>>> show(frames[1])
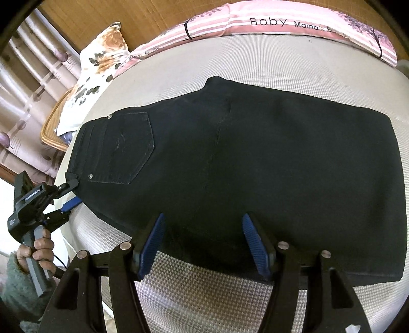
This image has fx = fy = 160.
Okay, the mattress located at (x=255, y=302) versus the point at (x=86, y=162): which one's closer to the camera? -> mattress located at (x=255, y=302)
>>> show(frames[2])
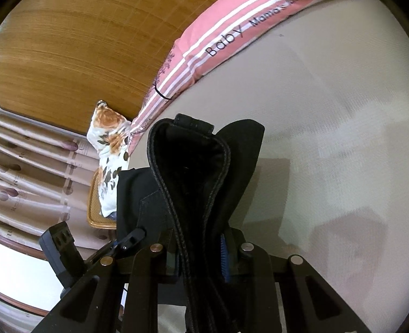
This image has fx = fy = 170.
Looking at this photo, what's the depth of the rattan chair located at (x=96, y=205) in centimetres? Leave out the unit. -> 88.7
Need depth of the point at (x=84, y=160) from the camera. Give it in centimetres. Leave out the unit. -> 94.2
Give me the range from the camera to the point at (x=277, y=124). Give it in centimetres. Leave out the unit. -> 18.7
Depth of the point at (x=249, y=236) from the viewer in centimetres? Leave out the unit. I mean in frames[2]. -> 17.5
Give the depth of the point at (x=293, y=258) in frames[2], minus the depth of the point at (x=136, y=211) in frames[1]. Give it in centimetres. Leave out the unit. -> -10.4
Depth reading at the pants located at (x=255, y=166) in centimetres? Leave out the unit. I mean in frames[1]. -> 14.8
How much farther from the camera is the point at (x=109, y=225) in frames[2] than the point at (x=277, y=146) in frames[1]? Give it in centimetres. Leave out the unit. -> 72.0
